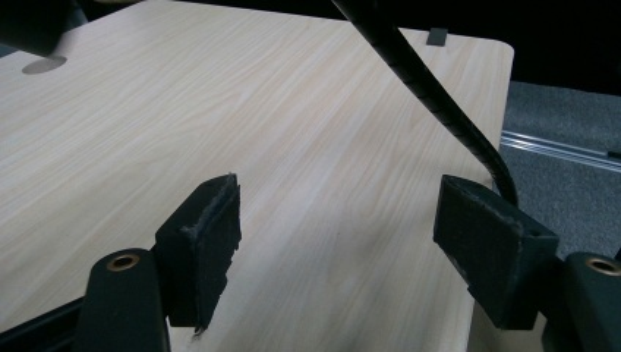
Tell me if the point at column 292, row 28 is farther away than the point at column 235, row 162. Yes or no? yes
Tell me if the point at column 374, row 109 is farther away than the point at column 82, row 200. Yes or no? yes
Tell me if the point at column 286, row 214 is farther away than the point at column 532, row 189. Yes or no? no
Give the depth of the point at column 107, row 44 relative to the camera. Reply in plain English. The point at column 107, row 44 is at a depth of 427 millimetres.
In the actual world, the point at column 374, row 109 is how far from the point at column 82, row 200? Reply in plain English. Measured in 3D, the distance from the point at column 374, row 109 to the point at column 82, row 200 is 244 millimetres.
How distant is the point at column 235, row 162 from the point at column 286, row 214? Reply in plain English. The 3D distance between the point at column 286, row 214 and the point at column 235, row 162 comes to 68 millimetres.
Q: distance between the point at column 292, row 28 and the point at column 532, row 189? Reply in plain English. The point at column 292, row 28 and the point at column 532, row 189 sit about 997 millimetres from each other.
